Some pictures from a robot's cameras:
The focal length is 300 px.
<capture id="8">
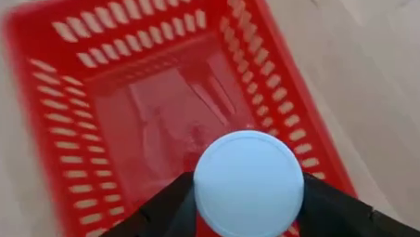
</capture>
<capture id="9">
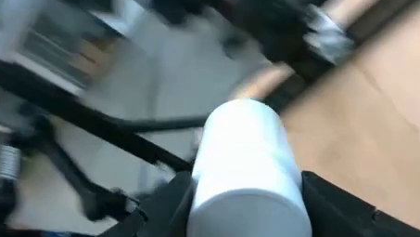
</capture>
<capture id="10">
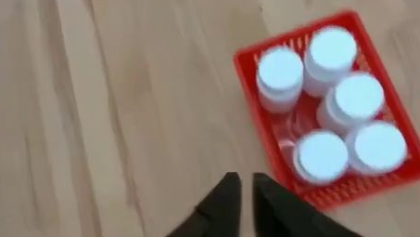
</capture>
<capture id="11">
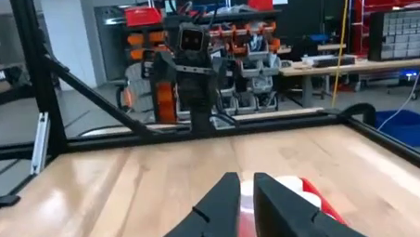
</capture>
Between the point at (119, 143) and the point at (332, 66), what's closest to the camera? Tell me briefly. Going with the point at (119, 143).
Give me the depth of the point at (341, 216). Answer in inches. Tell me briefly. The camera is 15.8 inches from the point at (341, 216).
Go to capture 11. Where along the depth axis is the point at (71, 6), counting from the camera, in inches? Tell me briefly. Looks like 191.0 inches.
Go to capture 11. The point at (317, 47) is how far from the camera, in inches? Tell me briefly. The depth is 118.0 inches.
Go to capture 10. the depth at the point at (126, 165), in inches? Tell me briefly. Roughly 12.9 inches.
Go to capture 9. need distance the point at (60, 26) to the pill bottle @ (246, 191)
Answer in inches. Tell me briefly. About 205.7 inches apart.
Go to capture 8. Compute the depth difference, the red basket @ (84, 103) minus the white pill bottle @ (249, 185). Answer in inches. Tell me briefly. Just about 3.2 inches.
